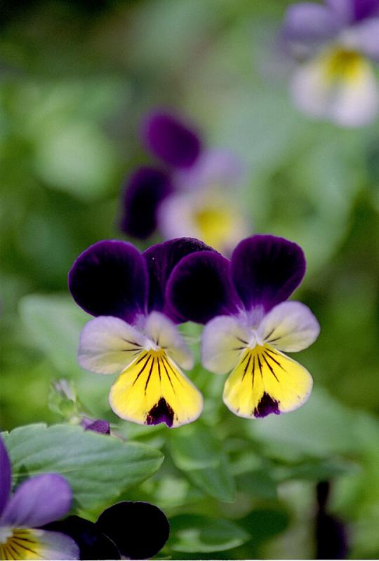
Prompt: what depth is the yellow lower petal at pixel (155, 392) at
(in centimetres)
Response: 19.0 cm

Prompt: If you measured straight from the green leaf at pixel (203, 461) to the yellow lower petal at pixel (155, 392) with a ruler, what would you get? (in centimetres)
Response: 2.9 cm

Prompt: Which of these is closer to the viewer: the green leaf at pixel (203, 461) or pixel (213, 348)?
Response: Pixel (213, 348)

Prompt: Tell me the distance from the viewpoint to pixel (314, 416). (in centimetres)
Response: 25.5 cm

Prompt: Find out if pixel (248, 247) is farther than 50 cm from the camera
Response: No

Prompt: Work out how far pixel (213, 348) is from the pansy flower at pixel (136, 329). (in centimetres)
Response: 1.7 cm

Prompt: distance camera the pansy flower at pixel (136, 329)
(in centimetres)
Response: 19.4 cm

